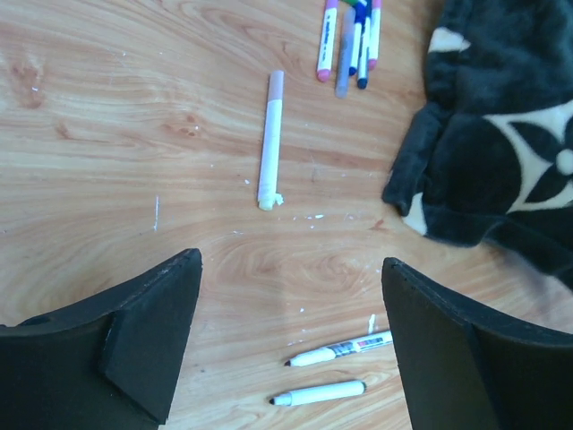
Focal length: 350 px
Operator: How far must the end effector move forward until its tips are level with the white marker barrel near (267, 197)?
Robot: 9.2 cm.
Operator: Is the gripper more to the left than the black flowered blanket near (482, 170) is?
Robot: Yes.
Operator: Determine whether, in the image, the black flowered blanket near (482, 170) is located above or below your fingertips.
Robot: Above.
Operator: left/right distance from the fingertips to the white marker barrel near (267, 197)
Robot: Left by 1.9 cm.
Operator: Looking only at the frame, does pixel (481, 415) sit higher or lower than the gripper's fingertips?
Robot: Lower.
